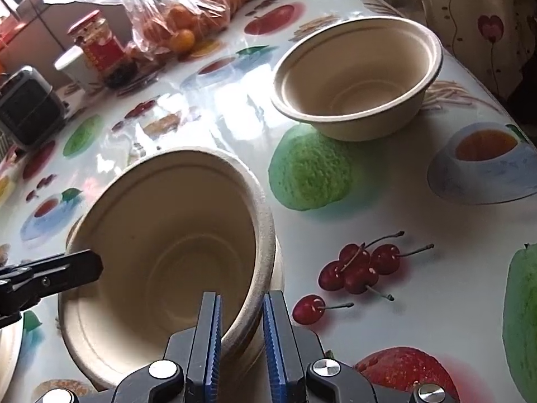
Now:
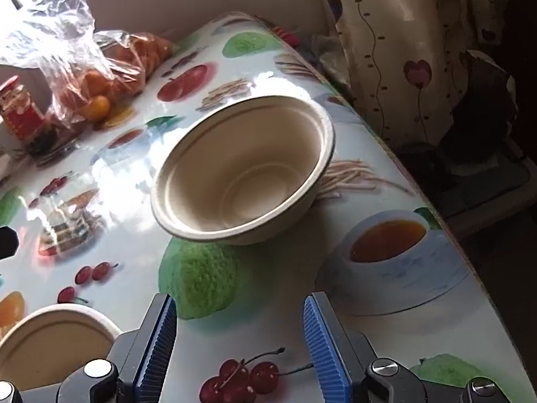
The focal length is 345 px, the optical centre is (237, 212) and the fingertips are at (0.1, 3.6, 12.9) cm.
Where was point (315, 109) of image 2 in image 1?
[421, 29]
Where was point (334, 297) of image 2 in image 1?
[446, 190]
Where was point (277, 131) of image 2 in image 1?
[383, 50]
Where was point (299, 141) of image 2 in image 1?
[404, 59]
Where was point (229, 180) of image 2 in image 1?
[336, 92]
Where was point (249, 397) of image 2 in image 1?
[371, 278]
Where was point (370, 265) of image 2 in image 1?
[474, 163]
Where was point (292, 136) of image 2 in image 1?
[397, 54]
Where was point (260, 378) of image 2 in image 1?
[382, 260]
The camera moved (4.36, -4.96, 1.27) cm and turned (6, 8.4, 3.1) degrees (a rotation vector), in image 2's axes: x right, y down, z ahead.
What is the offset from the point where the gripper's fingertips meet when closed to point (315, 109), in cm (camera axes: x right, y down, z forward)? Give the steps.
In image 1: (421, 29)
Lens distortion: too large to triangulate
Depth by eye ≈ 21.5 cm
Right of the camera ≈ 5.2 cm
Down from the camera ≈ -6.8 cm
Offset = (right, down, depth) − fingertips = (5.2, -6.8, 21.5) − (0.1, 3.6, 12.9) = (5.1, -10.4, 8.6) cm
If I closed now, would that point be between the fingertips? no
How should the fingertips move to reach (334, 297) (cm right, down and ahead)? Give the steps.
In image 1: (446, 190)
Lens distortion: too large to triangulate
Depth by eye ≈ 18.7 cm
Right of the camera ≈ 5.6 cm
Down from the camera ≈ 4.9 cm
Offset = (right, down, depth) − fingertips = (5.6, 4.9, 18.7) − (0.1, 3.6, 12.9) = (5.5, 1.3, 5.8) cm
If I closed now, would that point be between the fingertips? no
